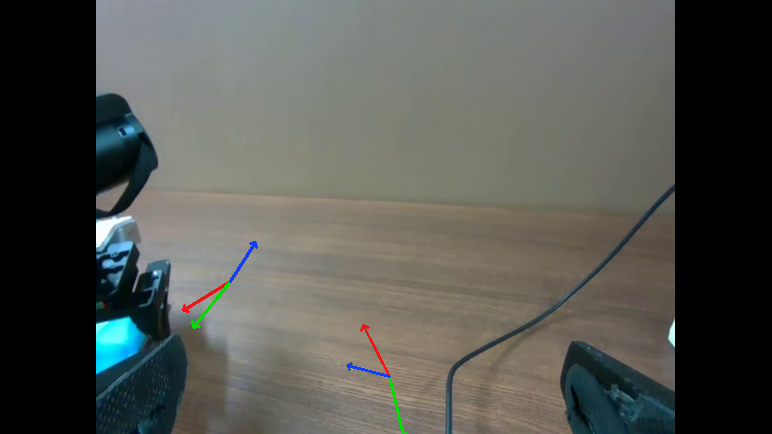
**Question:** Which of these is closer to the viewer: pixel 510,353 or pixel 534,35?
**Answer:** pixel 510,353

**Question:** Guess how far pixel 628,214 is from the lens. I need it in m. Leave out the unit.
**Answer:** 0.560

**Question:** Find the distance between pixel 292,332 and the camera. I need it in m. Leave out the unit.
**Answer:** 0.376

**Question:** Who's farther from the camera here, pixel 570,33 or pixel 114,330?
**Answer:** pixel 570,33

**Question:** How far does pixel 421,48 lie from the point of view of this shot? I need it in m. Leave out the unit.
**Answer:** 0.541

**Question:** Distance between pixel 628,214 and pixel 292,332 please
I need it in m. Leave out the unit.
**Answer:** 0.486

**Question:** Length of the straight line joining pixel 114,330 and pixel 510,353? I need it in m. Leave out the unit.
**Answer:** 0.344

